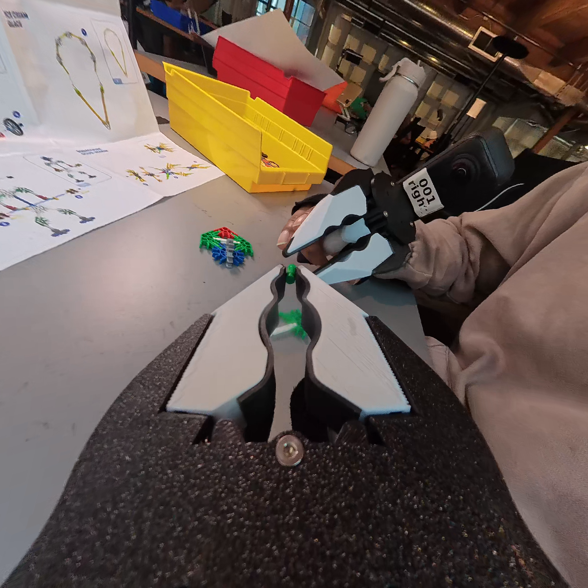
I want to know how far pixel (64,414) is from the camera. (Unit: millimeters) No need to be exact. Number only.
145
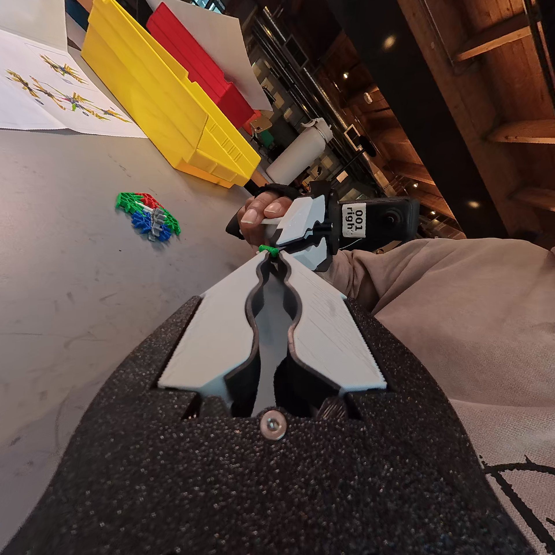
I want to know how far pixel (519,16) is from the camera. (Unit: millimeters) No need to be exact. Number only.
2386
